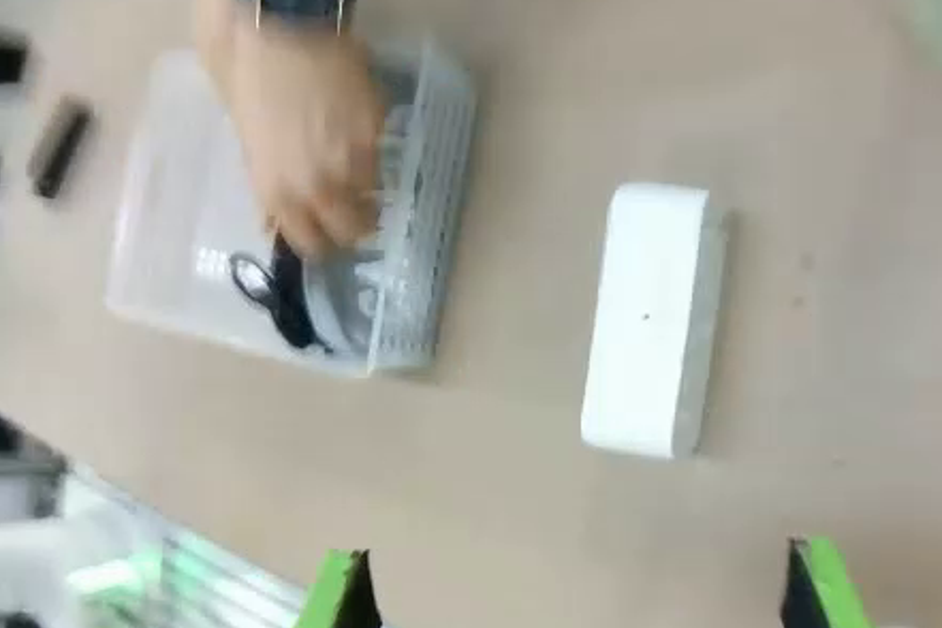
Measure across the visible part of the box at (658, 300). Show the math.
Real span ≈ 13.2 cm
Endpoints: (638, 453), (674, 184)
Span in pixels = √((674 − 638)² + (453 − 184)²) = 271 px
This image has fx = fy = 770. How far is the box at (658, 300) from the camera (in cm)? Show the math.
Depth = focal length × real span ÷ span in pixels = 770 × 13.2 ÷ 271 = 37.5 cm
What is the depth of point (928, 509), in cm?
36.4
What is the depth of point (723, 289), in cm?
42.1
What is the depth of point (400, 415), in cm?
51.0
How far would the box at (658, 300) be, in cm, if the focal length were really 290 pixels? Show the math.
Depth = focal length × real span ÷ span in pixels = 290 × 13.2 ÷ 271 = 14.1 cm
